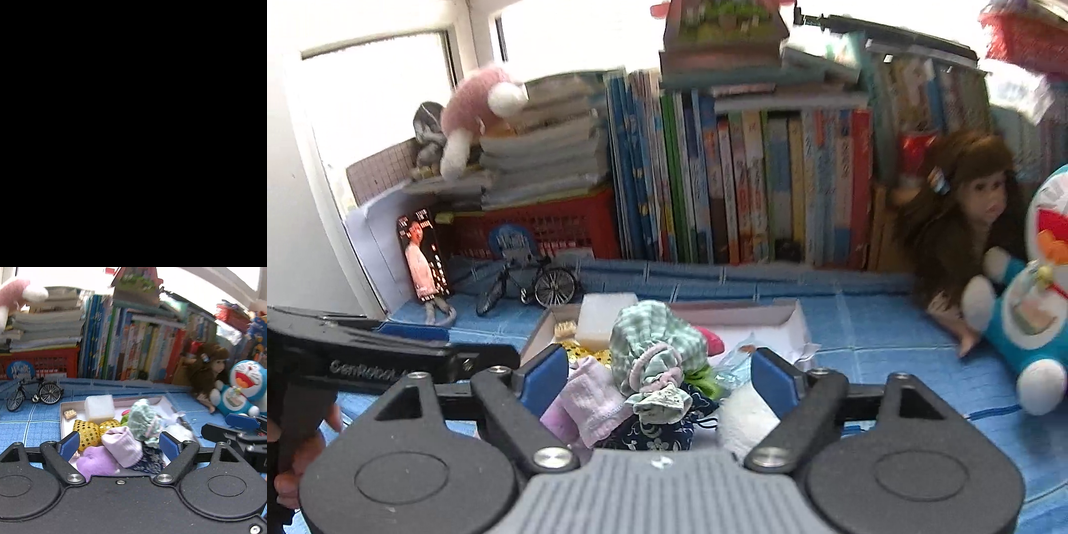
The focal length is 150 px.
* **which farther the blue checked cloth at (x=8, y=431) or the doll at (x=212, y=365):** The doll
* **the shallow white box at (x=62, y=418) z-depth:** 0.33 metres
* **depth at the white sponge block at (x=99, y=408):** 0.33 metres
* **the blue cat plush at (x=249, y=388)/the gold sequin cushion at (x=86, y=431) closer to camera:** The gold sequin cushion
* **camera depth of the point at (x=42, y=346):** 0.33 metres
